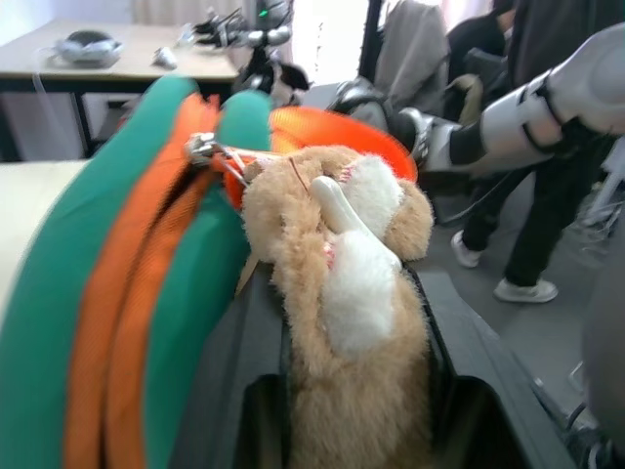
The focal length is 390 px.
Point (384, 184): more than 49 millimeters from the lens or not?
yes
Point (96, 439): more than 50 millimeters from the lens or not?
yes
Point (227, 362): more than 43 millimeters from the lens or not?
yes
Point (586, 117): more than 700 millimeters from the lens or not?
no
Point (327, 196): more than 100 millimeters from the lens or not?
no
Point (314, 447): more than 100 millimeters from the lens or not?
no
